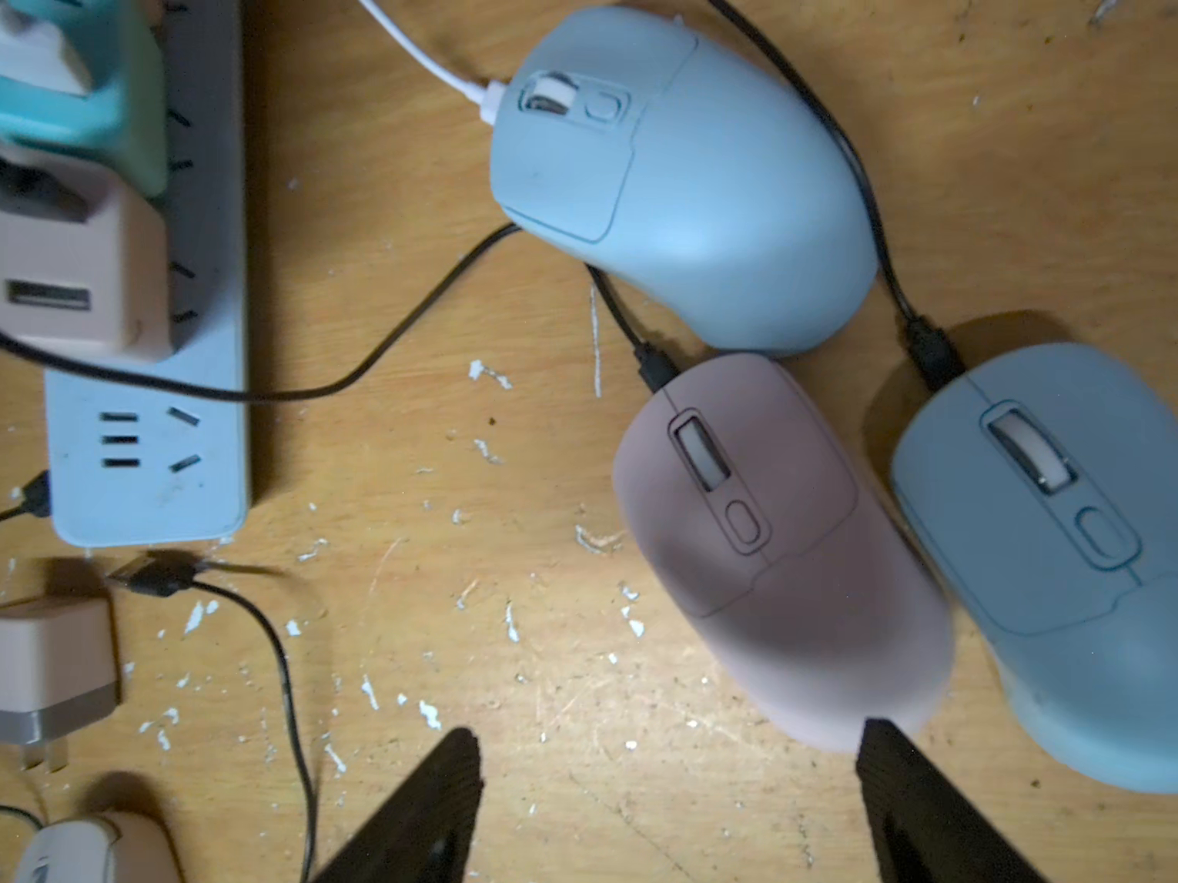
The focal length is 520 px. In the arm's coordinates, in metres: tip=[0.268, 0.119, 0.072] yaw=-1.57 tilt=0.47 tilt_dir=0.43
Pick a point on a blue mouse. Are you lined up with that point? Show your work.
Blue mouse: pixel (1092, 560)
Where the gripper would land: (704, 625)
Error right in the picture ≈ 0.085 m
Error up in the picture ≈ 0.032 m
Picture right, in the arm's axes = (cos(yaw), sin(yaw)) = (cos(-1.57), sin(-1.57)) = (0.001, -1.000)
Picture up, in the arm's axes = (-sin(yaw), cos(yaw)) = (1.000, 0.001)
Move = error right · picture right + error up · picture up = 0.085 · (0.001, -1.000) + 0.032 · (1.000, 0.001) = (0.032, -0.085) m
Goal = tip + move = (0.268, 0.119) + (0.032, -0.085) = (0.300, 0.034) m
Length of the move = √(0.032² + (-0.085)²) = 0.091 m
Lined up (within 0.02 m)? 0.091 ≥ 0.02, so no
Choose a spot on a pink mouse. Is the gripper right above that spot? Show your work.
Pink mouse: pixel (781, 551)
Where the gripper would land: (704, 625)
Error right in the picture ≈ 0.022 m
Error up in the picture ≈ 0.030 m
Picture right, in the arm's axes = (cos(yaw), sin(yaw)) = (cos(-1.57), sin(-1.57)) = (0.001, -1.000)
Picture up, in the arm's axes = (-sin(yaw), cos(yaw)) = (1.000, 0.001)
Move = error right · picture right + error up · picture up = 0.022 · (0.001, -1.000) + 0.030 · (1.000, 0.001) = (0.030, -0.022) m
Goal = tip + move = (0.268, 0.119) + (0.030, -0.022) = (0.298, 0.097) m
Length of the move = √(0.030² + (-0.022)²) = 0.037 m
Lined up (within 0.02 m)? 0.037 ≥ 0.02, so no
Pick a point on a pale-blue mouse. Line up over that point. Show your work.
Pale-blue mouse: pixel (684, 176)
Where the gripper would land: (704, 625)
Error right in the picture ≈ -0.002 m
Error up in the picture ≈ 0.110 m
Picture right, in the arm's axes = (cos(yaw), sin(yaw)) = (cos(-1.57), sin(-1.57)) = (0.001, -1.000)
Picture up, in the arm's axes = (-sin(yaw), cos(yaw)) = (1.000, 0.001)
Move = error right · picture right + error up · picture up = -0.002 · (0.001, -1.000) + 0.110 · (1.000, 0.001) = (0.110, 0.002) m
Goal = tip + move = (0.268, 0.119) + (0.110, 0.002) = (0.378, 0.121) m
Length of the move = √(0.110² + 0.002²) = 0.110 m
Lined up already (within 0.02 m)? 0.110 ≥ 0.02, so no
